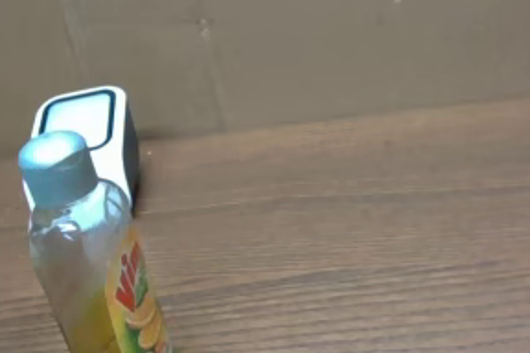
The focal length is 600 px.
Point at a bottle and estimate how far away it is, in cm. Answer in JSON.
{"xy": [85, 249], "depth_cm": 26.2}
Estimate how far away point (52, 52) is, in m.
0.656
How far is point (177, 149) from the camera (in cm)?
63.8
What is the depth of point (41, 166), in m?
0.255
